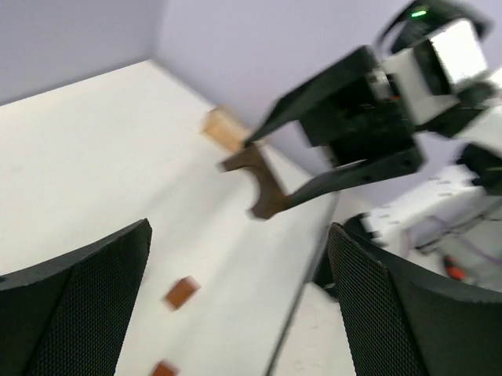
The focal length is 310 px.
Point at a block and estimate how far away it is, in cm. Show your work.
Location: (185, 287)
Opposite edges: (169, 304), (192, 280)
Apparent size = sqrt((192 - 169)**2 + (304 - 280)**2) = 33 px
Real size ~ 5.6 cm
Distance = focal length * real size / apparent size = 310 * 5.6 / 33 = 52.6 cm
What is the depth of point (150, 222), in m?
0.583
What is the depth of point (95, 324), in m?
0.097
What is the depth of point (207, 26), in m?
0.816
